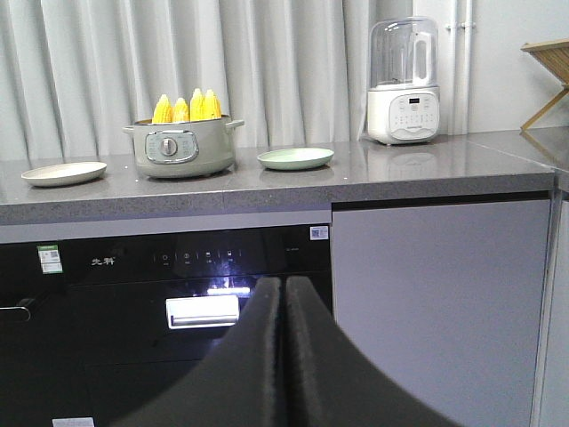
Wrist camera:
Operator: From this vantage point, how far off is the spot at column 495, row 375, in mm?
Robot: approx. 1039 millimeters
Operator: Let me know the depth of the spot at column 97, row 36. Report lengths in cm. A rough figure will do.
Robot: approx. 148 centimeters
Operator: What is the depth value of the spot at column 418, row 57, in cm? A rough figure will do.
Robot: approx. 130 centimeters
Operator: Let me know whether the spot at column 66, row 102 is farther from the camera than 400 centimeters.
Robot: no
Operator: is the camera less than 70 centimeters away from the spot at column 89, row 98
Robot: no
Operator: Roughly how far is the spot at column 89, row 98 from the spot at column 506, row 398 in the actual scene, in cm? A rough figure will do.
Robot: approx. 154 centimeters
